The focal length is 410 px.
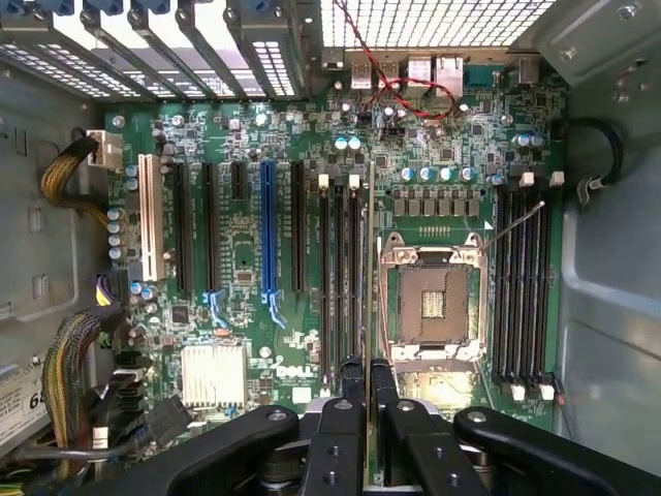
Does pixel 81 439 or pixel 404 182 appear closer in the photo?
pixel 81 439

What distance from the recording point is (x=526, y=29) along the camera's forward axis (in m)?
0.219

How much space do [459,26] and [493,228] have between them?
135mm

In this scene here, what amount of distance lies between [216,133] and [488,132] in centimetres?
19.0

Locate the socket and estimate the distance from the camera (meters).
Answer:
[430, 306], 0.291 meters

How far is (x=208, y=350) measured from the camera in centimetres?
28.7

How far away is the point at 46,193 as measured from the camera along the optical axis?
0.224 meters

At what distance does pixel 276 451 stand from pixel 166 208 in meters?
0.231

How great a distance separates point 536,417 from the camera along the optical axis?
0.296 meters

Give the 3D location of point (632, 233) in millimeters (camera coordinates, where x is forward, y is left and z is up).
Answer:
(222, -167, 11)

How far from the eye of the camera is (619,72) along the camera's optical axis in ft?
0.671

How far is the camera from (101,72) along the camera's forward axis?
22.7 cm

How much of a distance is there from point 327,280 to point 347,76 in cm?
14.1

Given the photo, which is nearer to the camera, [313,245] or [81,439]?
[81,439]

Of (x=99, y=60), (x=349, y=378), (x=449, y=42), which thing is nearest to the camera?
(x=349, y=378)

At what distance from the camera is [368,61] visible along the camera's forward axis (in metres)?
0.258

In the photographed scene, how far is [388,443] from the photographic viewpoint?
0.337 feet

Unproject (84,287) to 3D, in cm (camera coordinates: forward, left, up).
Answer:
(27.1, 16.5, -2.4)

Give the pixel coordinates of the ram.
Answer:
(370,258)
